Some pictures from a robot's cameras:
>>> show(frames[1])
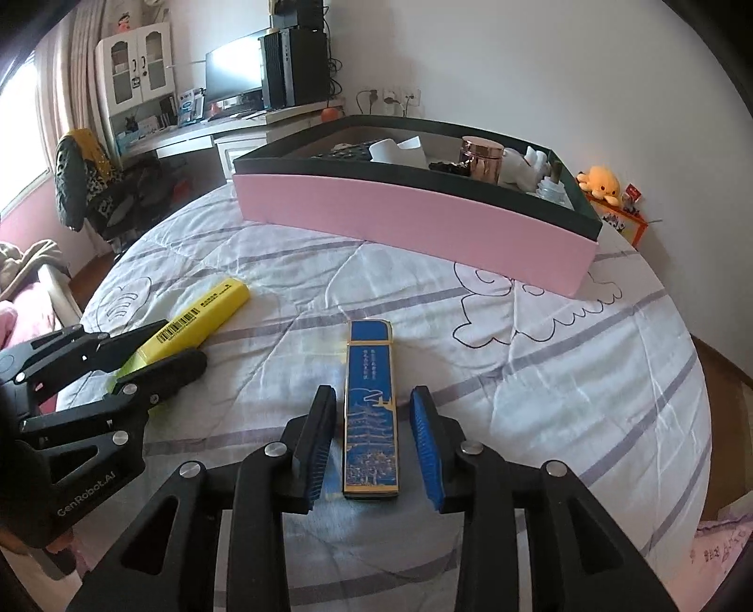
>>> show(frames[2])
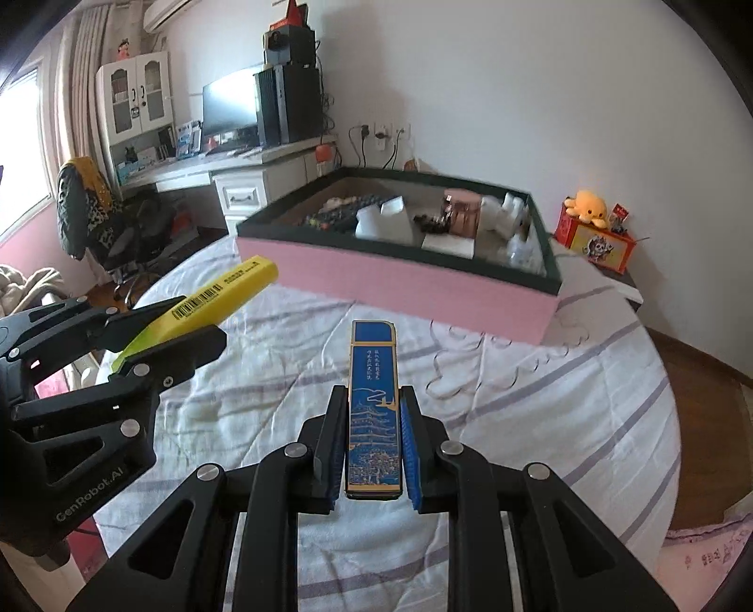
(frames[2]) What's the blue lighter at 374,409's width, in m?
Roughly 0.018 meters.
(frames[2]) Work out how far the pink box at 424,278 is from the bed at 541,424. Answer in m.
0.127 meters
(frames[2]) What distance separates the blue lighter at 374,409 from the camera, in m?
Its depth is about 0.104 meters.
